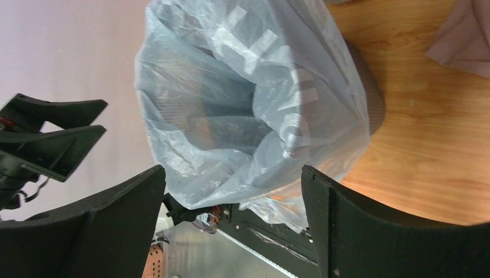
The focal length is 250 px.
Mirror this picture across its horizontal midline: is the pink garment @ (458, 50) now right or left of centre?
right
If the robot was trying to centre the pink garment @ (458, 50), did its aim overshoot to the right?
no
